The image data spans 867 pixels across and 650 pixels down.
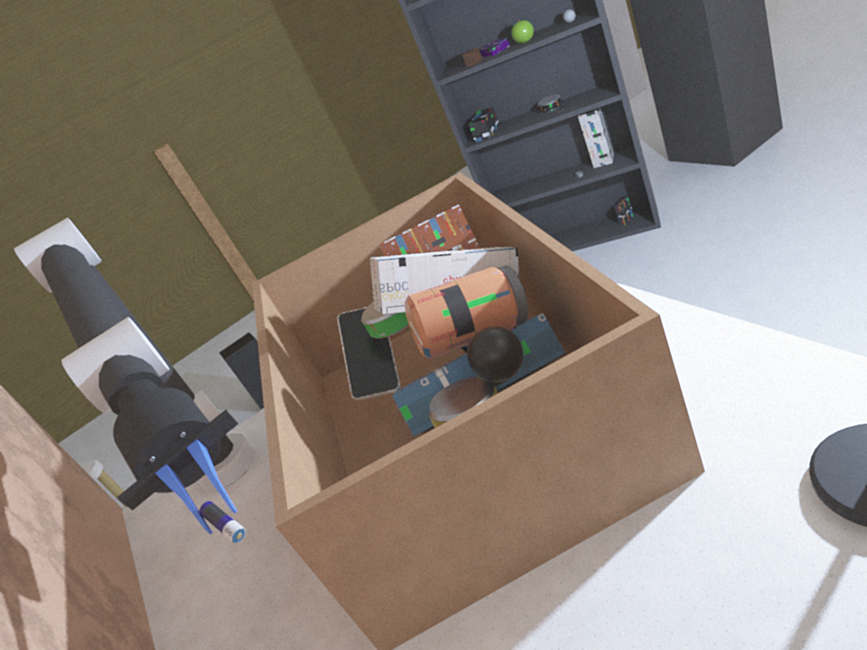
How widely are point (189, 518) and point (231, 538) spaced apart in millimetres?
544

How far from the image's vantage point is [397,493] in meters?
0.61

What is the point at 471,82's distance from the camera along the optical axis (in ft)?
8.23

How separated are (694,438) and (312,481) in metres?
0.42

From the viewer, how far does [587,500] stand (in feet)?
2.26

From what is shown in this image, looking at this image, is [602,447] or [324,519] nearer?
[324,519]

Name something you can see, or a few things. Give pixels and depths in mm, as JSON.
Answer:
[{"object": "phone", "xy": [367, 359], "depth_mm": 1008}, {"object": "ball", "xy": [495, 354], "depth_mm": 748}]

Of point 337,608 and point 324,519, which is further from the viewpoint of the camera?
point 337,608

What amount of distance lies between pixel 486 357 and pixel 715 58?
222.2 centimetres

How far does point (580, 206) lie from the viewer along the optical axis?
273.0 cm

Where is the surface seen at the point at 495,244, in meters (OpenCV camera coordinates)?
(0.102, -0.133, 1.089)

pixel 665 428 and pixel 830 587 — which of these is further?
pixel 665 428

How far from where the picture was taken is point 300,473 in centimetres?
71.3

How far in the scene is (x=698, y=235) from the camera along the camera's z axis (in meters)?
2.40

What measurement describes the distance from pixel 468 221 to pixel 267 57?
252.3 centimetres

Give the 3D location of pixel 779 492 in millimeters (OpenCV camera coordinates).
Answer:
(348, 168, 666)

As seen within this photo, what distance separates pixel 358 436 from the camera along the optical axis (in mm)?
1023

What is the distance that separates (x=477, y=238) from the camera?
1177mm
